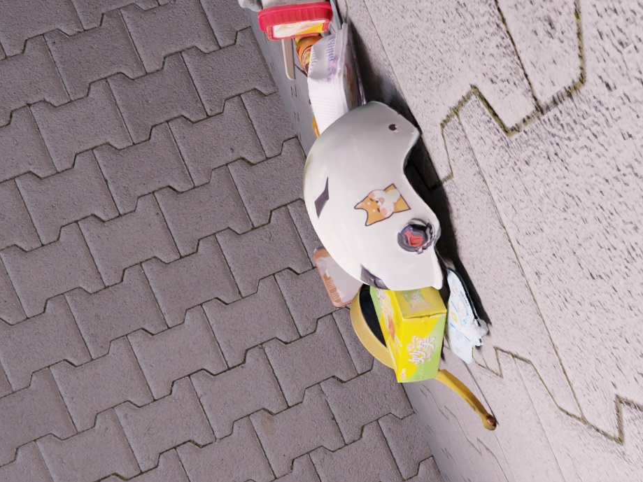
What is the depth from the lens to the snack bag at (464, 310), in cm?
93.7
